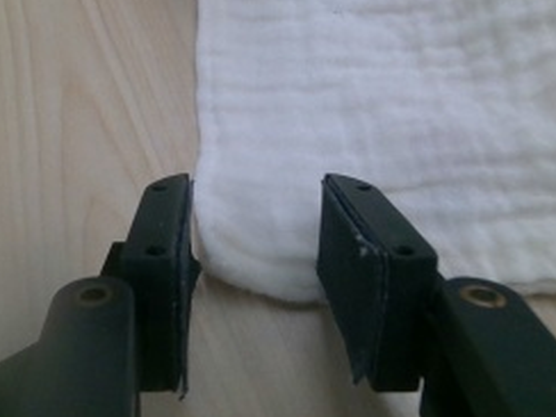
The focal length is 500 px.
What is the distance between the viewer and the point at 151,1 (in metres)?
0.153

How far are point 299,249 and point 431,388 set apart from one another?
4.0cm

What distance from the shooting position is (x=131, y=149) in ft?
0.423

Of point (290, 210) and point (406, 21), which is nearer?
point (290, 210)

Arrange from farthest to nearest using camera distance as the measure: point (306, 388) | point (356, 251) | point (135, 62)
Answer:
point (135, 62), point (306, 388), point (356, 251)

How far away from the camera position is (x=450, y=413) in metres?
0.068

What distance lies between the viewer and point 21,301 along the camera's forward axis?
0.363 ft

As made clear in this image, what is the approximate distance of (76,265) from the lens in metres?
0.115

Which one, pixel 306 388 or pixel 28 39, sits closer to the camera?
pixel 306 388

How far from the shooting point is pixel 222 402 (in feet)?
0.354

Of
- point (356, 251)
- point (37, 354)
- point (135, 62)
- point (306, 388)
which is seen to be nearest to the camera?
point (37, 354)

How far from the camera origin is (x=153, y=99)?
136 millimetres

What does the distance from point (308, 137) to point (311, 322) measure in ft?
0.151

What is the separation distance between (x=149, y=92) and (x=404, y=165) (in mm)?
72

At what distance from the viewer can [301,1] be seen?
161 millimetres

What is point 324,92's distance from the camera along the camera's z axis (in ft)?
0.481

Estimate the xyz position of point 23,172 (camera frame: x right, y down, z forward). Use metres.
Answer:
(-0.069, -0.010, 0.126)

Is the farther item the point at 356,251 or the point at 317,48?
the point at 317,48

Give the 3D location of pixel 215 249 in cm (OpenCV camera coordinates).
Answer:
(-1.6, 1.0, 12.0)

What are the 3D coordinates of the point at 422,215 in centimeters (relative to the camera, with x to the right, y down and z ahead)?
(3.3, 0.1, 11.9)

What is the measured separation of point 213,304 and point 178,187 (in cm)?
3.7

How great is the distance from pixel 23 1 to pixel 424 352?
0.530 feet

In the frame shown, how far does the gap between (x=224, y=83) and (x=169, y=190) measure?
6.3cm
